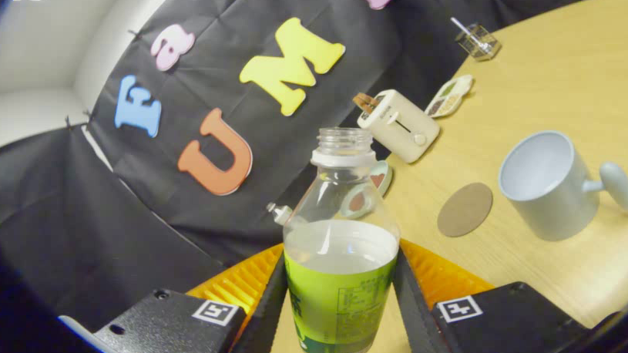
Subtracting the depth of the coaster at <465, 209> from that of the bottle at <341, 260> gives -189 mm.
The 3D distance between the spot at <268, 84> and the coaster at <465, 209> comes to 801 mm.
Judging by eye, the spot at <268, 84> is 845 mm from the camera.
